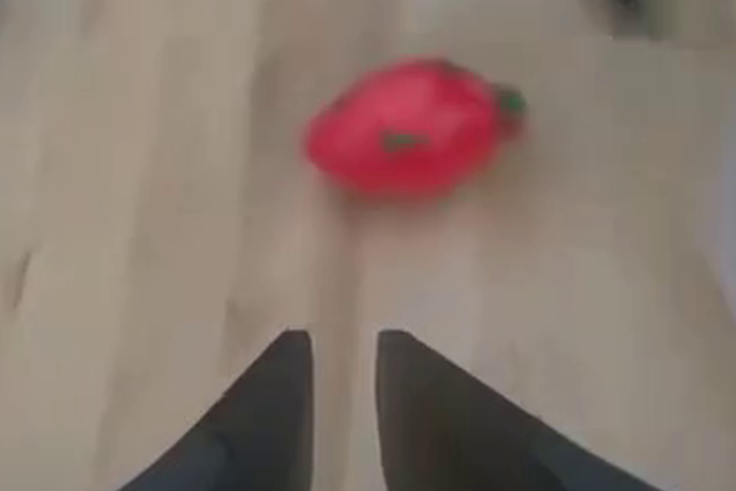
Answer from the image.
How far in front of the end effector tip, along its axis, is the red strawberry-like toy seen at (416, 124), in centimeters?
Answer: around 15.3 centimeters
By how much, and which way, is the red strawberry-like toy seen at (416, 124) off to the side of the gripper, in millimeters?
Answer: right by 34 millimeters
